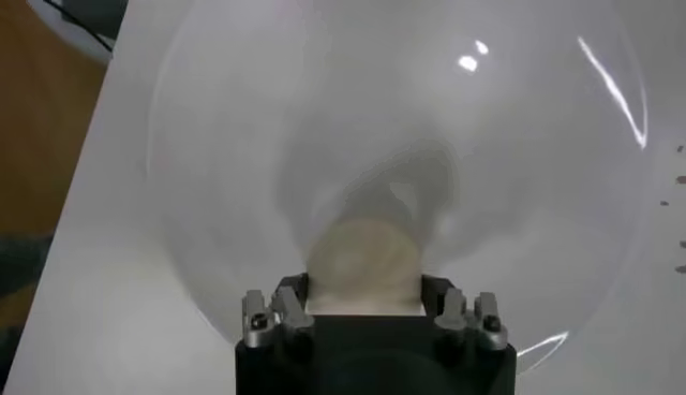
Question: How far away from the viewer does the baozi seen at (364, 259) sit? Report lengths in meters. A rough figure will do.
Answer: 0.23 metres.

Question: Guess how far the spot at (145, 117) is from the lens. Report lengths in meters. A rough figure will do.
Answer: 0.24 metres.

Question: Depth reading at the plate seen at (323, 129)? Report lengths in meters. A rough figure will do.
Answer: 0.24 metres.

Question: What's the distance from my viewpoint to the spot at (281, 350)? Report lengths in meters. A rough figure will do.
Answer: 0.14 metres.

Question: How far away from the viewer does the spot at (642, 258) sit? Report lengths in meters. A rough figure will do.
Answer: 0.26 metres.

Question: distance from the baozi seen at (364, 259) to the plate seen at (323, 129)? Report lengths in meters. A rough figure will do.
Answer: 0.09 metres.

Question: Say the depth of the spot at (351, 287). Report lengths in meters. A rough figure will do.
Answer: 0.23 metres.

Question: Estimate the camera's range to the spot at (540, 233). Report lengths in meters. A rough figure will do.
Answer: 0.24 metres.

